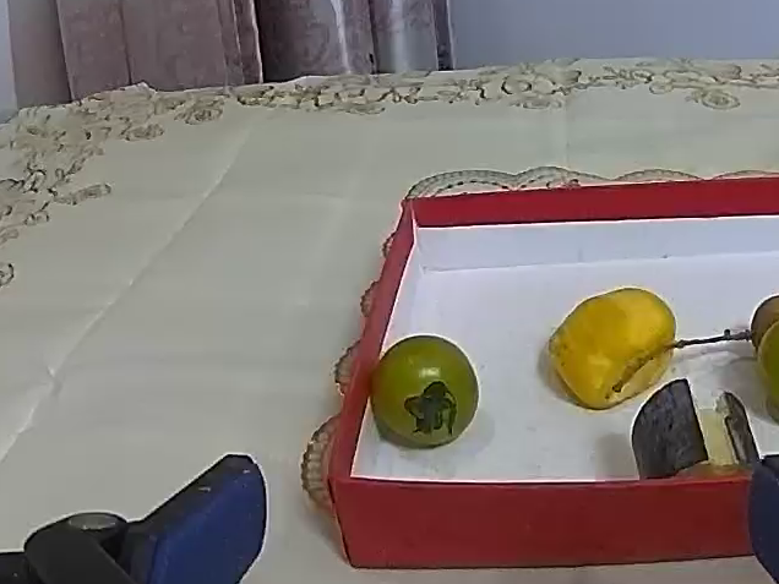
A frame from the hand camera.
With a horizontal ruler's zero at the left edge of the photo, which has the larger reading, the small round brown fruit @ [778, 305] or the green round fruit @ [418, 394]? the small round brown fruit
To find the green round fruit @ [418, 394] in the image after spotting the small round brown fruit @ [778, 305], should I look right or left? left
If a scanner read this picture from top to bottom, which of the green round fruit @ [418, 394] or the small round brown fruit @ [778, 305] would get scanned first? the small round brown fruit
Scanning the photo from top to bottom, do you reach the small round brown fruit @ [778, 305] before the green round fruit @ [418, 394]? yes
